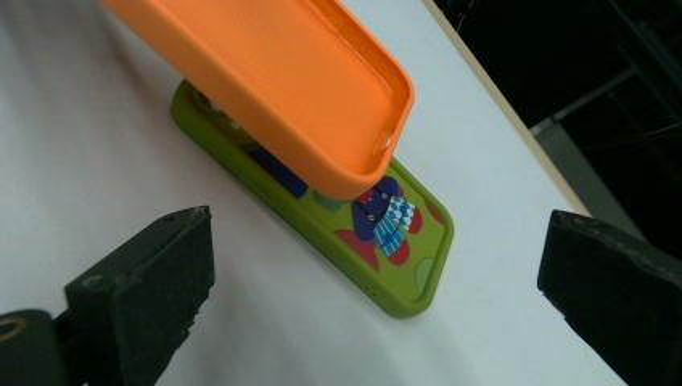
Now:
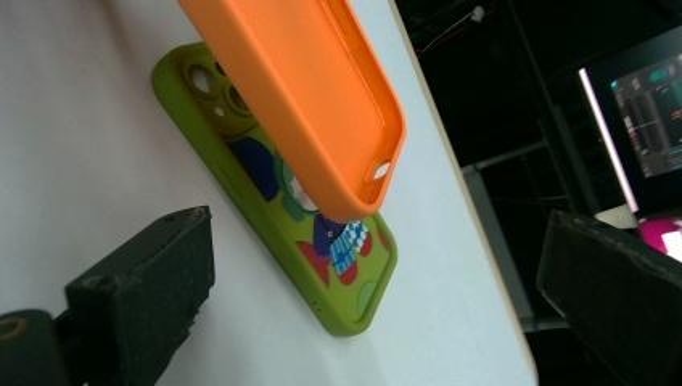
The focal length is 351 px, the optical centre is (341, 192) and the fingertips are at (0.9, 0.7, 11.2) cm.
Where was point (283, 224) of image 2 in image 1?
[318, 216]
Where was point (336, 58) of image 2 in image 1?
[322, 41]
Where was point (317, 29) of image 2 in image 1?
[297, 17]
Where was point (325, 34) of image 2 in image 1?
[307, 20]
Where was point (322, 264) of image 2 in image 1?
[367, 248]
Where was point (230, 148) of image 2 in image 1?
[251, 156]
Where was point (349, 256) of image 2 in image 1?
[397, 236]
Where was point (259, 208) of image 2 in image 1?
[290, 205]
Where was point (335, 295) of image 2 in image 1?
[386, 276]
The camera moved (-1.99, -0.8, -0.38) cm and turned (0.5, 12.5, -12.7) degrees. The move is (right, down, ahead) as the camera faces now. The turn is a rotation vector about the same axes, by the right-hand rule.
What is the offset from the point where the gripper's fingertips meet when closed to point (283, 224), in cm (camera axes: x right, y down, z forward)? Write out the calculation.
Same point in image 1: (318, 216)
Lens distortion: small
With the camera's turn undone = (318, 216) rotated by (-0.5, -12.5, 12.7) degrees = (234, 206)
Parallax in x = 234 - 283 = -49 px
Pixels from centre = 234 - 341 = -107 px
Depth = (focal length * move right - pixels from centre * move ahead) / parallax = (351 * (-1.99) - (-107) * (-0.38)) / (-49) = (-698.49 - 40.66) / (-49) = -739.15 / (-49) = 15.1 cm
Right of the camera = (x - centre x) * depth / focal length = (283 - 341) * 15.1 / 351 = -2.5 cm
Down from the camera = (y - centre y) * depth / focal length = (224 - 192) * 15.1 / 351 = 1.4 cm
From the fingertips = (right, down, depth) - fingertips = (-2.5, 1.4, 15.1) - (0.9, 0.7, 11.2) = (-3.4, 0.7, 3.9) cm
Would closing now pinch that exact spot? no
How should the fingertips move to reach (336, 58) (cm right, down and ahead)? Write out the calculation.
Same point in image 1: (322, 41)
Lens distortion: small
With the camera's turn undone = (322, 41) rotated by (-0.5, -12.5, 12.7) degrees = (279, 32)
Parallax in x = 279 - 336 = -57 px
Pixels from centre = 279 - 341 = -62 px
Depth = (focal length * move right - pixels from centre * move ahead) / parallax = (351 * (-1.99) - (-62) * (-0.38)) / (-57) = (-698.49 - 23.56) / (-57) = -722.05 / (-57) = 12.7 cm
Right of the camera = (x - centre x) * depth / focal length = (336 - 341) * 12.7 / 351 = -0.2 cm
Down from the camera = (y - centre y) * depth / focal length = (58 - 192) * 12.7 / 351 = -4.8 cm
From the fingertips = (right, down, depth) - fingertips = (-0.2, -4.8, 12.7) - (0.9, 0.7, 11.2) = (-1.1, -5.5, 1.5) cm
Would closing now pinch that exact spot? no
